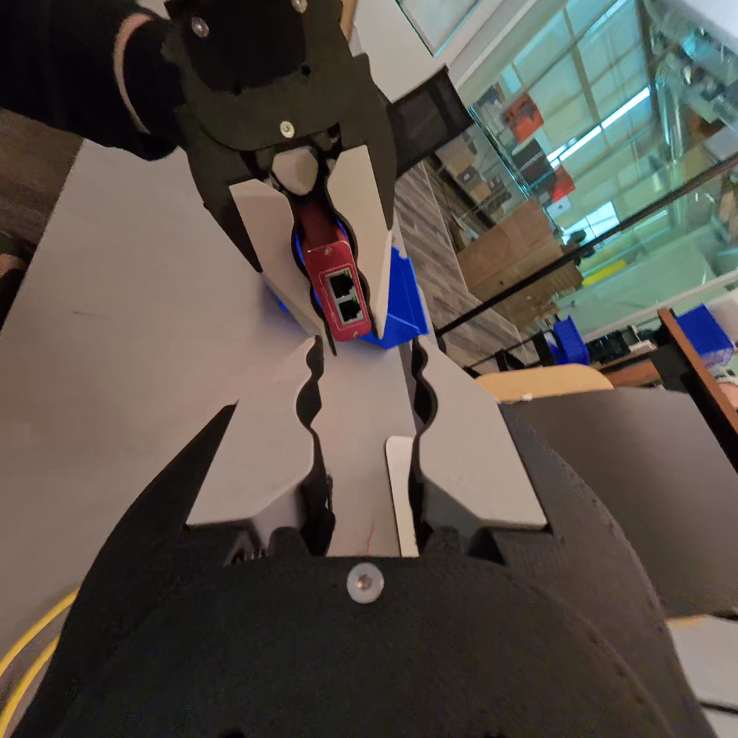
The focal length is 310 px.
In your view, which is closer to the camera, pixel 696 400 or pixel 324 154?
pixel 324 154

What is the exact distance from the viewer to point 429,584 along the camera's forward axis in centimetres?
4.9

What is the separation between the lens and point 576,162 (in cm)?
496.1

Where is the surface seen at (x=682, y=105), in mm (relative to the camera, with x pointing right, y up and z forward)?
(3991, 3356, 3938)

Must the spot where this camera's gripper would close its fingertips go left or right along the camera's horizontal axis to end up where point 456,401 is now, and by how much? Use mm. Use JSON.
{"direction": "right", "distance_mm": 26}

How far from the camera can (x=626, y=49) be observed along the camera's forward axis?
409.8 cm

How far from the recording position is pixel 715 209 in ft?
12.100

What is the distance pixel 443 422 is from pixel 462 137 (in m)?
5.821

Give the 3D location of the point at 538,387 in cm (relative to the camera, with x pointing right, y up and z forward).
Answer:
(27.2, -3.0, 49.7)

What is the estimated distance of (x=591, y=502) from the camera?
0.217 ft

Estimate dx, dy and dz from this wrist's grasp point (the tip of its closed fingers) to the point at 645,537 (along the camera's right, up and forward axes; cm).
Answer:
(35.8, -23.3, 24.9)

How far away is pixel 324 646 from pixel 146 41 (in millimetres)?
296

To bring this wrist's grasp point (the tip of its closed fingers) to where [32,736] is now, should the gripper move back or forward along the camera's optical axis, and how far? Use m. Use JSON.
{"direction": "back", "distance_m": 0.114}

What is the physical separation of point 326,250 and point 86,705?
14.7cm

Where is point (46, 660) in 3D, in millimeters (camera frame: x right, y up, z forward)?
(-228, -206, 219)

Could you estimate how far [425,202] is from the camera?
3830 mm

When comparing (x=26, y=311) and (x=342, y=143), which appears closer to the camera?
(x=342, y=143)

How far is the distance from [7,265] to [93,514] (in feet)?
0.875

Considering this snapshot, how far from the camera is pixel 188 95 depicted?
5.06 inches

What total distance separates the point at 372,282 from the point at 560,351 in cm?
213.1

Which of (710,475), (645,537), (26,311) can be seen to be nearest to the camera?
(26,311)

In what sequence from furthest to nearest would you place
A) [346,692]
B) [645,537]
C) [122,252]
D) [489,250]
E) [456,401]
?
[489,250] > [645,537] > [122,252] > [456,401] > [346,692]

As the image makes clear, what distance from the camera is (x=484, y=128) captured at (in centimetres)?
442.6

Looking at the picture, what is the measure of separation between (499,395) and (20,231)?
1384 millimetres

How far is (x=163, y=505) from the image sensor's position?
6.4 centimetres

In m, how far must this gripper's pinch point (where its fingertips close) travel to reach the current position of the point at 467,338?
2.953

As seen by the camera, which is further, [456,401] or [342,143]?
[342,143]
